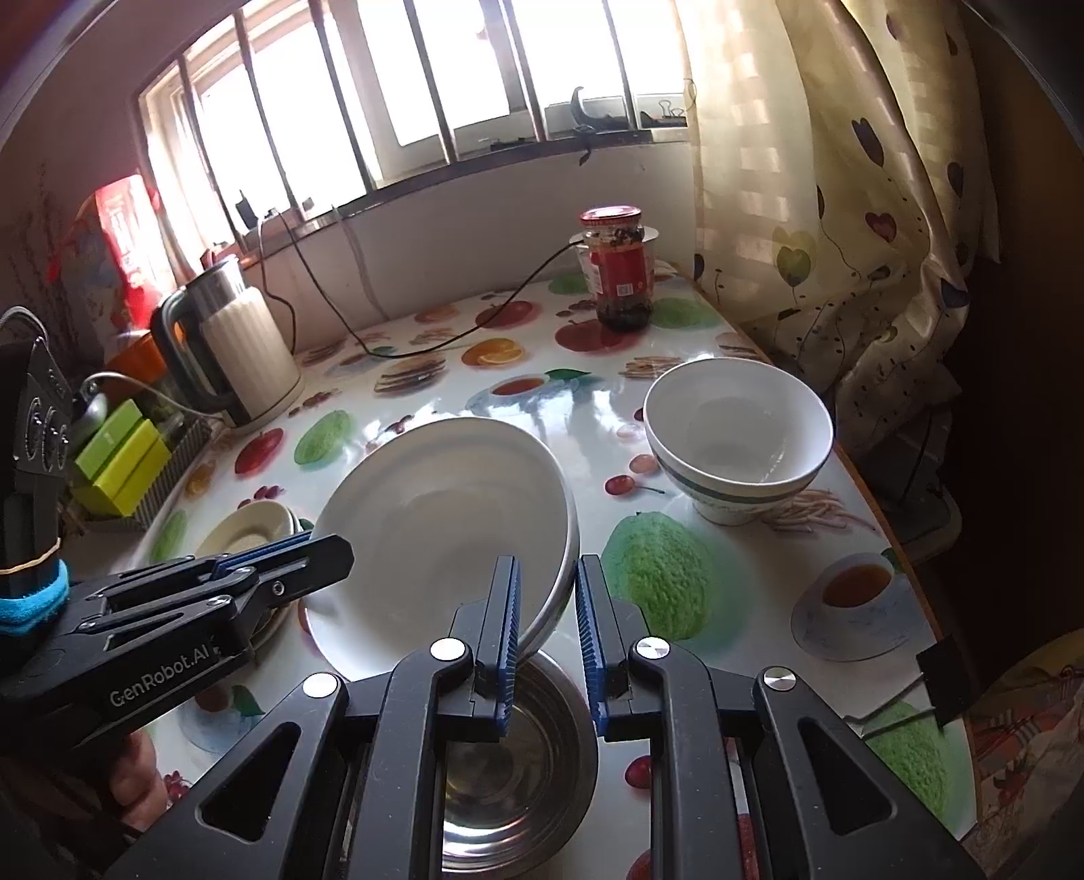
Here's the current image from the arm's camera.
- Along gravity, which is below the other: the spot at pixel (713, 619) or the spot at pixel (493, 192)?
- the spot at pixel (713, 619)
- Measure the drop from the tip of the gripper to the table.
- 10.6 centimeters
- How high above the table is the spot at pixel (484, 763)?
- 0.0 centimeters
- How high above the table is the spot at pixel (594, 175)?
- 15.8 centimeters
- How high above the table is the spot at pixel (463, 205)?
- 15.4 centimeters
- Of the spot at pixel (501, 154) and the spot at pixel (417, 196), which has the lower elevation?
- the spot at pixel (417, 196)
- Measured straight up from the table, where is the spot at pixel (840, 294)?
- 2.5 centimeters
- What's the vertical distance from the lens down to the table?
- 21.9 centimeters
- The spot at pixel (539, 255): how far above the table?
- 4.1 centimeters
